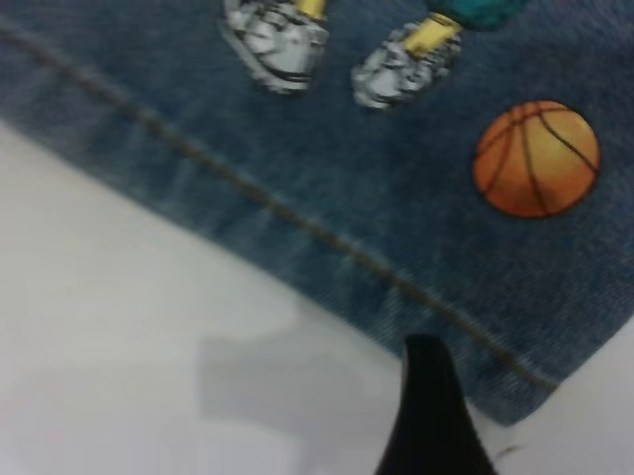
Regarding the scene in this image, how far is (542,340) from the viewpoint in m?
0.15

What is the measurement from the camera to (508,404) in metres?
0.15

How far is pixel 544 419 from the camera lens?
0.15 metres

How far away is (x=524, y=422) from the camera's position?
152 millimetres

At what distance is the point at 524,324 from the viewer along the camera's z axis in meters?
0.15

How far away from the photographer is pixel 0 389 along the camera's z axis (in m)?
0.16

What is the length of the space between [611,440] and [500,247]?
56mm

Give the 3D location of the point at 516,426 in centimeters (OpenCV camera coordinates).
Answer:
(4.8, 4.5, 15.2)

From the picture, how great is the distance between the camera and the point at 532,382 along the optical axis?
150mm

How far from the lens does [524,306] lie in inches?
5.85

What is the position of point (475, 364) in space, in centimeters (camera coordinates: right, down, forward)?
(3.7, 2.9, 14.9)

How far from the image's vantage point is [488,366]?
0.490 feet

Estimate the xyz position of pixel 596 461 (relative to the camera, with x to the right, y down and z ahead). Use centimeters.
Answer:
(6.8, 5.5, 15.4)
